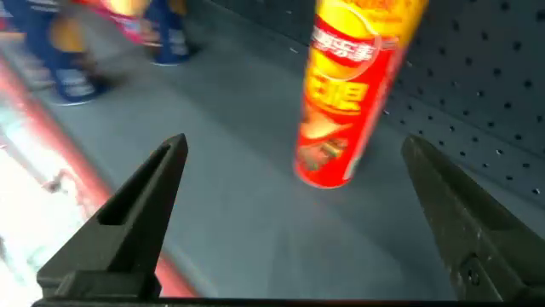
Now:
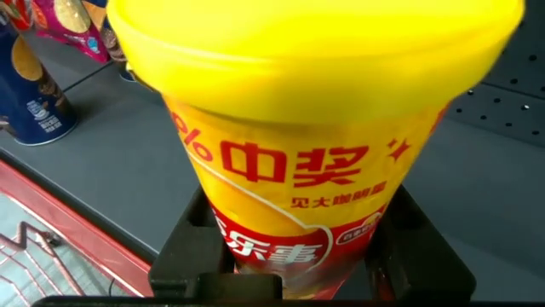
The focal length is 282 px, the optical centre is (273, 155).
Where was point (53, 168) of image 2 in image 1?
[77, 125]
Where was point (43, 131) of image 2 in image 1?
[76, 94]
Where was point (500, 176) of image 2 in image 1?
hidden
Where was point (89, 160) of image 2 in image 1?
[106, 124]
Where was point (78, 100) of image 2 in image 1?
[109, 73]
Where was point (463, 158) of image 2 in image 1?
hidden
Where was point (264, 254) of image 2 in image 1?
moved
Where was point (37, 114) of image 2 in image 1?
[72, 80]
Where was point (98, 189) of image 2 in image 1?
[106, 149]
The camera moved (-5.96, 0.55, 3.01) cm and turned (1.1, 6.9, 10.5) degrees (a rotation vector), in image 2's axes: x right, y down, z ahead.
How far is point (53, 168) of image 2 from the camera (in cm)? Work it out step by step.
Match in image 1: (77, 125)
Lens distortion: small
With the camera's turn undone = (77, 125) rotated by (-1.1, -6.9, -10.5) degrees = (20, 171)
Parallax in x = 20 - 53 = -33 px
Pixels from centre = 20 - 273 = -253 px
Depth = (focal length * move right - pixels from centre * move ahead) / parallax = (282 * (-5.96) - (-253) * 3.01) / (-33) = (-1680.72 - (-761.53)) / (-33) = -919.19 / (-33) = 27.9 cm
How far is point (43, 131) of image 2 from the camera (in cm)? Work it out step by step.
Match in image 1: (76, 94)
Lens distortion: small
With the camera's turn undone = (76, 94) rotated by (-1.1, -6.9, -10.5) degrees = (13, 138)
Parallax in x = 13 - 43 = -30 px
Pixels from centre = 13 - 273 = -260 px
Depth = (focal length * move right - pixels from centre * move ahead) / parallax = (282 * (-5.96) - (-260) * 3.01) / (-30) = (-1680.72 - (-782.6)) / (-30) = -898.12 / (-30) = 29.9 cm
